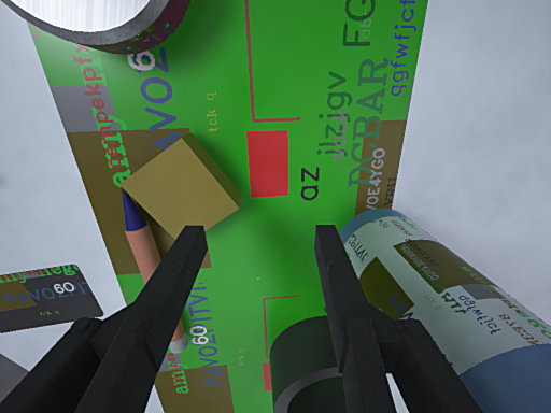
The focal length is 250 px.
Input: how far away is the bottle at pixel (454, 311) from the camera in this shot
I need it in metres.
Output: I'd say 0.104 metres.
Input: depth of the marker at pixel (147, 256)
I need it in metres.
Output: About 0.174 metres.
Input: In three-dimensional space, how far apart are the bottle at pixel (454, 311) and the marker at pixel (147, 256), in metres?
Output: About 0.177 metres.
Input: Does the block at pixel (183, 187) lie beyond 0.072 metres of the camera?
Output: yes
